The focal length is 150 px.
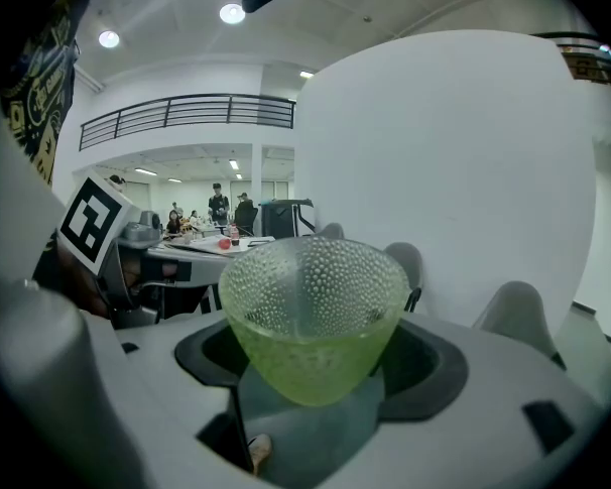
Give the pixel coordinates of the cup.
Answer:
[312,316]

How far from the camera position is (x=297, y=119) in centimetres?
279.0

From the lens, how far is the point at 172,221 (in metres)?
2.981

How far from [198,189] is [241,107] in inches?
157.80

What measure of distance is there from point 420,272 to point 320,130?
2276mm

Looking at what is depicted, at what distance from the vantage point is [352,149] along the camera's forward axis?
1.367m

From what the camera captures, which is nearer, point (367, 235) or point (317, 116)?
point (367, 235)

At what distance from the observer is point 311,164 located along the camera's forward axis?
93.42 inches

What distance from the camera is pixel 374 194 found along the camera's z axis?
1194 mm

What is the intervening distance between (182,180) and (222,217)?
12.984 feet

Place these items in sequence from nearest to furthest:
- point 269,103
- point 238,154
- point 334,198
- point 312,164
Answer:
point 334,198 → point 312,164 → point 269,103 → point 238,154

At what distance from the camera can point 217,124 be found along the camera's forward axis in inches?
98.31

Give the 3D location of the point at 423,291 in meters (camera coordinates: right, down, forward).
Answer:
(0.783, 0.326, 0.831)

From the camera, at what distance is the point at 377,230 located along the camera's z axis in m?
1.209

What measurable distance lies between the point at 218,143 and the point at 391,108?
3319 millimetres

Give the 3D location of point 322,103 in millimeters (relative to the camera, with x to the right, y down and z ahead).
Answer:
(223, -2138, 1777)

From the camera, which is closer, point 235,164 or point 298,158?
point 298,158

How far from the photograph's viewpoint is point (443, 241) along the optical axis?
69.7 centimetres
